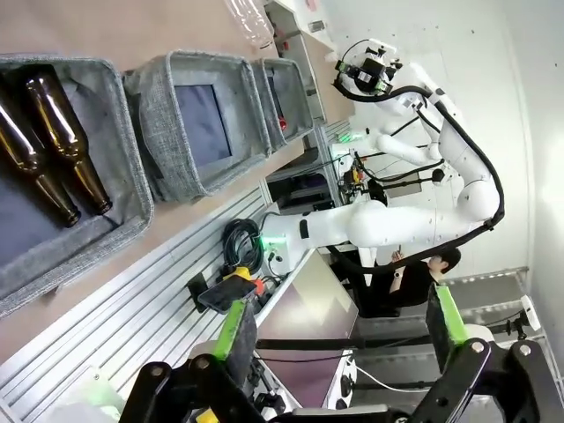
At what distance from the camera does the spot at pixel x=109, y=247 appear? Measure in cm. around 30.7 cm
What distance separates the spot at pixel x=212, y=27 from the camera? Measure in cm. around 65.7 cm
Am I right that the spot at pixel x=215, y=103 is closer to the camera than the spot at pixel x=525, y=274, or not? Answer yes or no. yes
